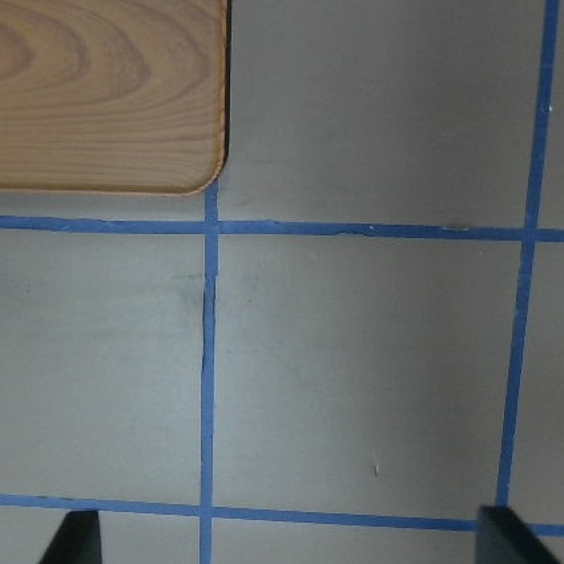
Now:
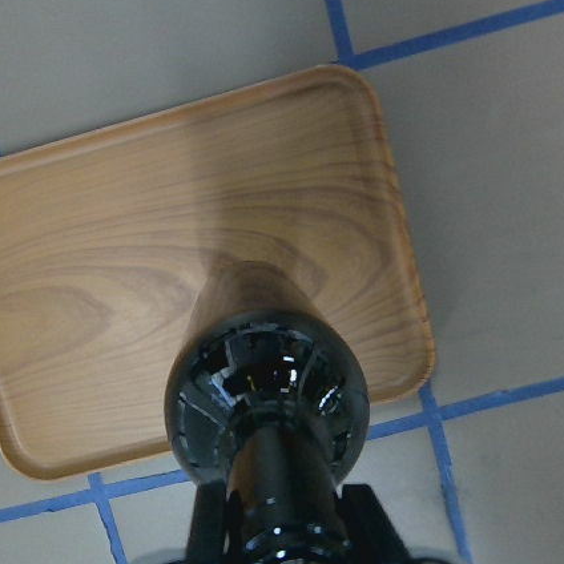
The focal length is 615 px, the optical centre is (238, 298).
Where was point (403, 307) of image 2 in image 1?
[209, 121]
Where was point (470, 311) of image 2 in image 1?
[265, 142]
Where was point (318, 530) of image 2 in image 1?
moved
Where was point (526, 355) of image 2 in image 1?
[303, 195]
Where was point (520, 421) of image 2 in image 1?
[284, 252]
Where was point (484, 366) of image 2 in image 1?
[266, 194]
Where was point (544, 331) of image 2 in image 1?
[323, 178]
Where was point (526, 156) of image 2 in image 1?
[345, 16]
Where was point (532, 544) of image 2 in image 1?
[268, 367]
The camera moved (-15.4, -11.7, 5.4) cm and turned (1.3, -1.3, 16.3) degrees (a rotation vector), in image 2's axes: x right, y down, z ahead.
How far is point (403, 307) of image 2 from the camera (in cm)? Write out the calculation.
In image 1: (209, 121)
Lens distortion: small
Corrected for the turn = (209, 121) rotated by (-1.3, 1.3, -16.3) degrees = (177, 149)
Parallax in x = 177 - 403 = -226 px
Pixels from centre = 177 - 238 = -61 px
Depth = (focal length * move right - pixels from centre * move ahead) / parallax = (615 * (-15.4) - (-61) * 5.4) / (-226) = (-9471 - (-329.4)) / (-226) = -9141.6 / (-226) = 40.4 cm
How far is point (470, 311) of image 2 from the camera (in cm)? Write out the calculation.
In image 1: (265, 142)
Lens distortion: small
Corrected for the turn = (265, 142) rotated by (-1.3, 1.3, -16.3) degrees = (236, 153)
Parallax in x = 236 - 470 = -234 px
Pixels from centre = 236 - 238 = -2 px
Depth = (focal length * move right - pixels from centre * move ahead) / parallax = (615 * (-15.4) - (-2) * 5.4) / (-234) = (-9471 - (-10.8)) / (-234) = -9460.2 / (-234) = 40.4 cm
